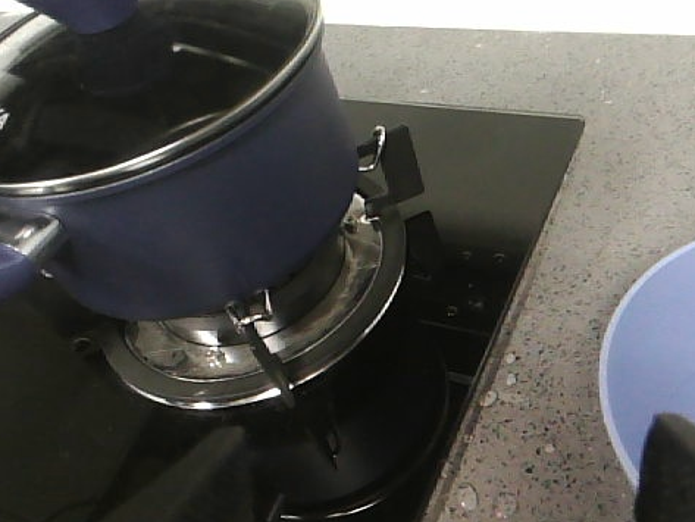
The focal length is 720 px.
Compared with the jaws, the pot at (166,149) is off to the left.
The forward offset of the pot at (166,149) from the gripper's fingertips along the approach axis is 0.16 m.
